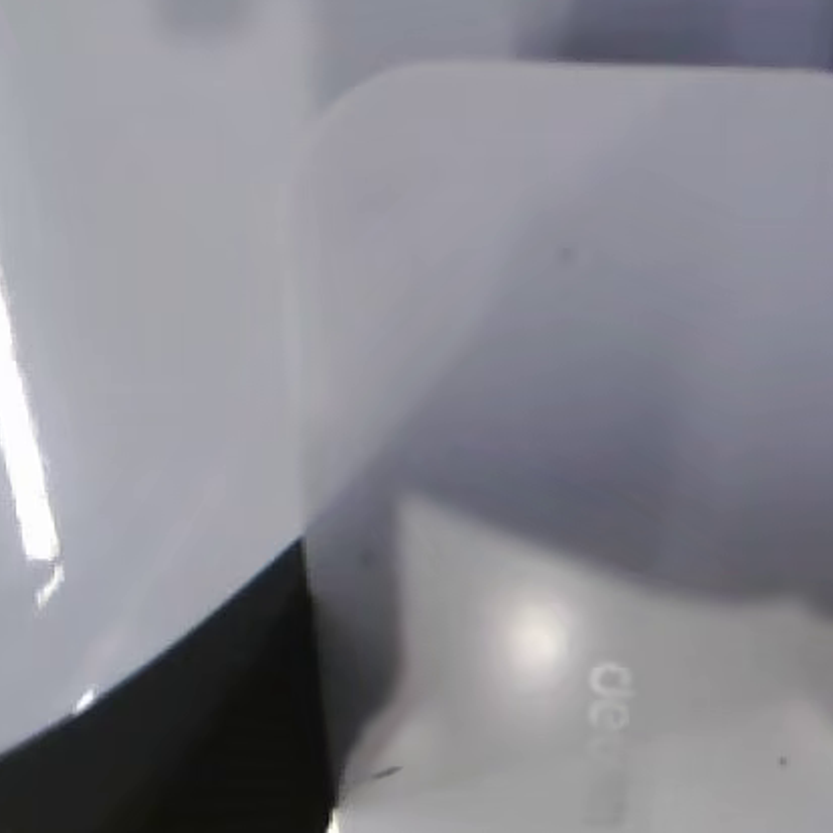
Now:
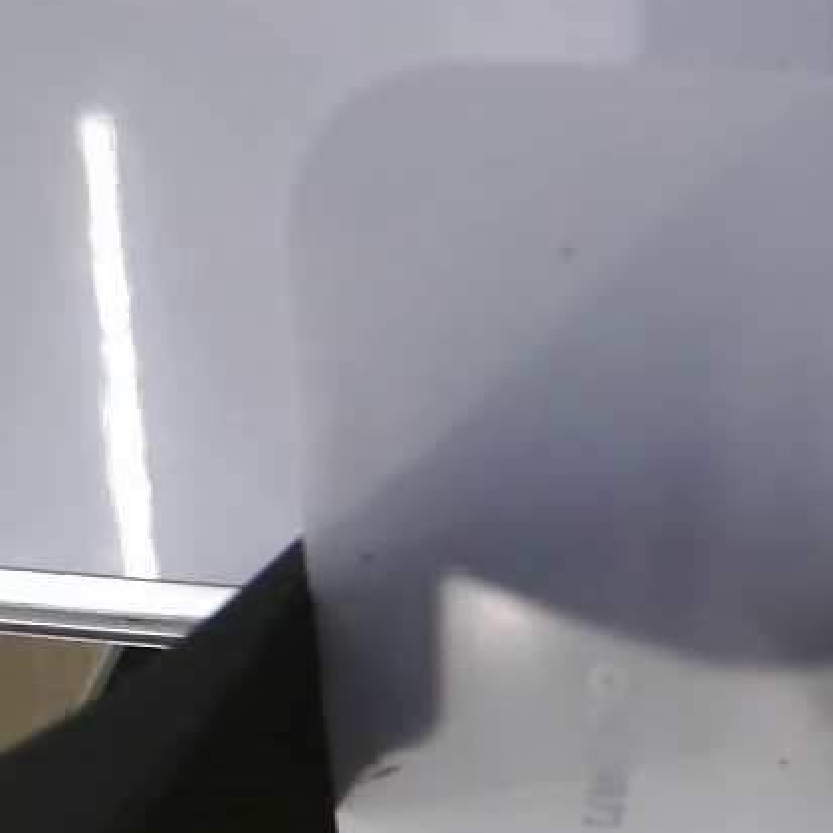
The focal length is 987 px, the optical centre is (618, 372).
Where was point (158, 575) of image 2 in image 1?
out of view
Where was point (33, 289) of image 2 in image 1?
out of view
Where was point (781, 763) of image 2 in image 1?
moved
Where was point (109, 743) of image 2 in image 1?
on the gripper
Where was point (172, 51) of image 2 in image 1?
out of view
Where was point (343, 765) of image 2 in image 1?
moved
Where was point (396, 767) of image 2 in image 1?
moved
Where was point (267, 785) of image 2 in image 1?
on the gripper
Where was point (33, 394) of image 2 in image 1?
out of view
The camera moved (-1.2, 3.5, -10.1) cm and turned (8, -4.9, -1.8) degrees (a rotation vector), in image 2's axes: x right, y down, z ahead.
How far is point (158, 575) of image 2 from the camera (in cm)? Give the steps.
Match in image 1: out of view, so can't triangulate
Depth by eye ~ 28.6 cm
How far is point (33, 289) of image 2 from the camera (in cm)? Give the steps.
Match in image 1: out of view, so can't triangulate
Depth by eye ~ 26.7 cm
